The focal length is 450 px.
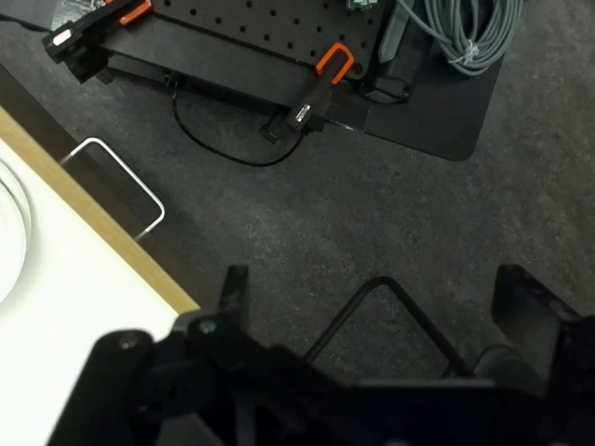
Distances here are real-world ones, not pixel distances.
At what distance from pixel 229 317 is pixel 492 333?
1462 mm

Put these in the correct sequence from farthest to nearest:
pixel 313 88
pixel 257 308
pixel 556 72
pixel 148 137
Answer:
pixel 556 72
pixel 257 308
pixel 148 137
pixel 313 88

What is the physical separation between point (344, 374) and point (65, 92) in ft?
3.429

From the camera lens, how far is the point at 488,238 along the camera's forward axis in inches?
53.69

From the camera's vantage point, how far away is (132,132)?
3.606 feet

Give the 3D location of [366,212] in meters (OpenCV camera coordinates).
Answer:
(0.190, -0.028, 1.262)

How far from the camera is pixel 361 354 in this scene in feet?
4.327

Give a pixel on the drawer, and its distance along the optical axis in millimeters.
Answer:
(74,353), 497 millimeters

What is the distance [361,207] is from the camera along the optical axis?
4.122 feet

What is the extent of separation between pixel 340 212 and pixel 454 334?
52.3 centimetres

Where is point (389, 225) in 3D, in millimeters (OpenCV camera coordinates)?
(256, 6, 1283)

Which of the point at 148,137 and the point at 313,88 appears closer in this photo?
the point at 313,88

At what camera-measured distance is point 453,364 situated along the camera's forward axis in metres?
0.891

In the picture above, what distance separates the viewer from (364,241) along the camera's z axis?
1.271 metres

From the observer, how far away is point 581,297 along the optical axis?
4.826ft

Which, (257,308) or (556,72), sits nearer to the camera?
(257,308)

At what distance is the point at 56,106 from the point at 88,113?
0.248 feet

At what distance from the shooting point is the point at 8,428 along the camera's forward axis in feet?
1.622
